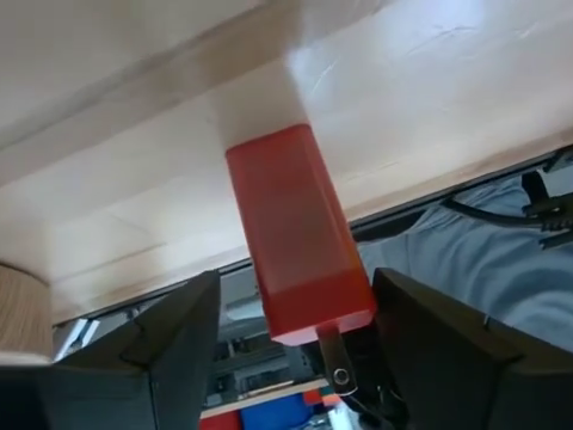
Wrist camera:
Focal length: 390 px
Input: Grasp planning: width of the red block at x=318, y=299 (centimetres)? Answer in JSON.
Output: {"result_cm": 2.6}
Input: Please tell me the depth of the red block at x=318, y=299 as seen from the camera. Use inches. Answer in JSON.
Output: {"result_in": 3.7}
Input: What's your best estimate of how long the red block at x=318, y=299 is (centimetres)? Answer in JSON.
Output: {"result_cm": 5.6}
